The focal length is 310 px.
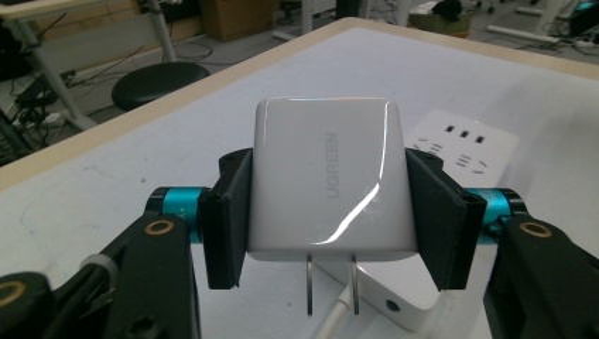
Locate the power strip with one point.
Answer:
(461, 146)

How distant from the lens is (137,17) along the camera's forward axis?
1.577 m

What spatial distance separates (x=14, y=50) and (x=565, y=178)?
286.8 cm

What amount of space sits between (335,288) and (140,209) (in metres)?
0.181

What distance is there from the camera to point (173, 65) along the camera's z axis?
3.402 ft

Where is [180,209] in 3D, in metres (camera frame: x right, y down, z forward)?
(-0.032, 0.011, 0.081)

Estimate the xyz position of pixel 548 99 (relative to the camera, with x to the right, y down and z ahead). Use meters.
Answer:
(0.324, -0.091, 0.396)

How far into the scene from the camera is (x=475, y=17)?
9.414 ft

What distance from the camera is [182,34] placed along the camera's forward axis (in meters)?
2.411

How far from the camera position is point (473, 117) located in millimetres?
366

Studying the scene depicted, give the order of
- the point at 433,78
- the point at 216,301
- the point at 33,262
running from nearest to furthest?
the point at 216,301
the point at 33,262
the point at 433,78

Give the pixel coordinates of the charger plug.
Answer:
(328, 178)

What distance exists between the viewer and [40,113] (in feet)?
5.358

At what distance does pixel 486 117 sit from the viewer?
1.201 feet

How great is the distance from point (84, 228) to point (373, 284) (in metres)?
0.238

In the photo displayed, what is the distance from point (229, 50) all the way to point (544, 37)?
8.002 ft

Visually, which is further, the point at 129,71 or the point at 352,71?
the point at 129,71

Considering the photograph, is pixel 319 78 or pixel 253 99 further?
pixel 319 78

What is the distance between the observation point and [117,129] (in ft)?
1.211
